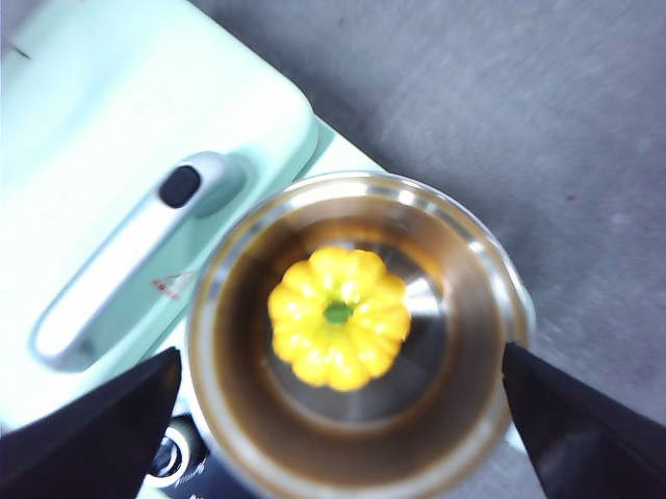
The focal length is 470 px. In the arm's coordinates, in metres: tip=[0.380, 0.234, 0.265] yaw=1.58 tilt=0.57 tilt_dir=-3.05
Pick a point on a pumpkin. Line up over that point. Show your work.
Pumpkin: at (338, 317)
Going straight down, the gripper lands at: (353, 352)
Gap right in the image ≈ -0.008 m
Gap up in the image ≈ 0.018 m
Image right, in the arm's axes = (cos(yaw), sin(yaw)) = (cos(1.58), sin(1.58)) = (-0.009, 1.000)
Image up, in the arm's axes = (-sin(yaw), cos(yaw)) = (-1.000, -0.009)
Move = gap right * image right + gap up * image up = -0.008 * (-0.009, 1.000) + 0.018 * (-1.000, -0.009) = (-0.018, -0.008) m
Target = tip + move = (0.380, 0.234) + (-0.018, -0.008) = (0.362, 0.226) m
Length of the move = sqrt((-0.018)^2 + (-0.008)^2) = 0.01970 m
Lined up before the move (within 0.02 m)? 0.01970 < 0.02, so yes
